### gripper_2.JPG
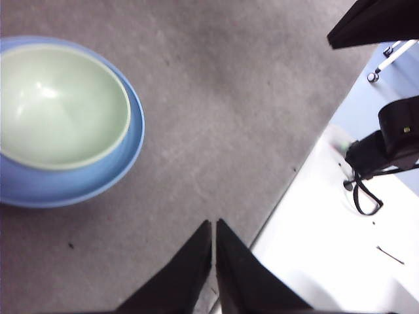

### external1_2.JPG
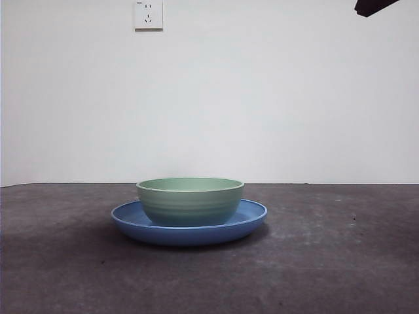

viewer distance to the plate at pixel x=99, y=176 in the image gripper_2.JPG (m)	0.298
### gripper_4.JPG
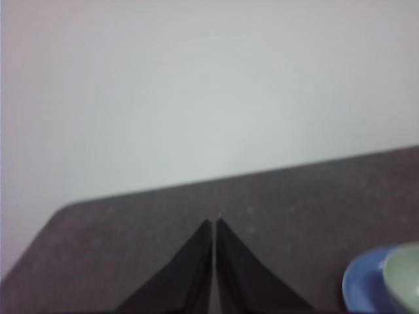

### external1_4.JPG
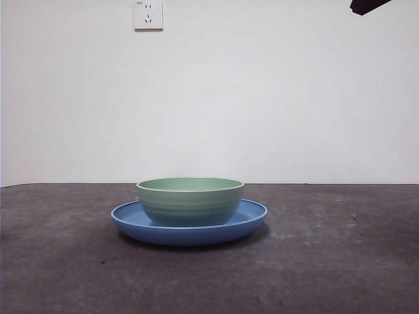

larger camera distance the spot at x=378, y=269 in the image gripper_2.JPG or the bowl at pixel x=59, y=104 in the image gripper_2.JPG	spot at x=378, y=269 in the image gripper_2.JPG
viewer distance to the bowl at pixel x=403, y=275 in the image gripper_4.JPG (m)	0.336
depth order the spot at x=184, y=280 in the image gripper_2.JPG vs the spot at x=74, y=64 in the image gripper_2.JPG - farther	spot at x=74, y=64 in the image gripper_2.JPG
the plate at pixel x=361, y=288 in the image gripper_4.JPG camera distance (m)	0.374
